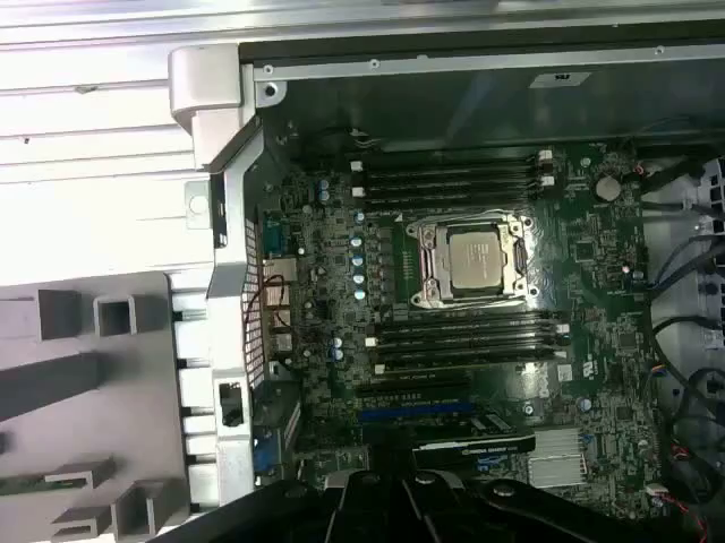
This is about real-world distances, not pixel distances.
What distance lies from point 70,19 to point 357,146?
0.898ft

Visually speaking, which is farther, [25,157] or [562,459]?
[25,157]

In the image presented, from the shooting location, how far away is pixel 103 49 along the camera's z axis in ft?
1.24

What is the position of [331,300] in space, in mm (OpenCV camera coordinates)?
(-24, 18, 356)

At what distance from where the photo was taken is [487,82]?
24.2 centimetres

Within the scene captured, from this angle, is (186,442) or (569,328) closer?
(569,328)

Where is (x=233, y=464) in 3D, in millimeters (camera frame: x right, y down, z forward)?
(-58, 85, 202)

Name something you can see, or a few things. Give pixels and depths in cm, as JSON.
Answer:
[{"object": "square silver CPU socket", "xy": [469, 259], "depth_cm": 35.3}, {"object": "thin green strip", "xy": [41, 485], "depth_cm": 34.3}, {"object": "grey fixture plate", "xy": [69, 384], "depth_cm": 32.7}]

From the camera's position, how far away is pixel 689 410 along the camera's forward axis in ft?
1.16

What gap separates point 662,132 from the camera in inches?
13.82

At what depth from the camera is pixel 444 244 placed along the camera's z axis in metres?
0.35

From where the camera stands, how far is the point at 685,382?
35.3 centimetres

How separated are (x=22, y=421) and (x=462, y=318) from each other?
14.32 inches

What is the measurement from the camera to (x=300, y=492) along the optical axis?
0.11 metres

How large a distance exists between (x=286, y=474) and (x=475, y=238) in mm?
219

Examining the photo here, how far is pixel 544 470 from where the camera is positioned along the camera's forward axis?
347 mm

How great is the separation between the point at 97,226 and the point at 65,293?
0.06 m
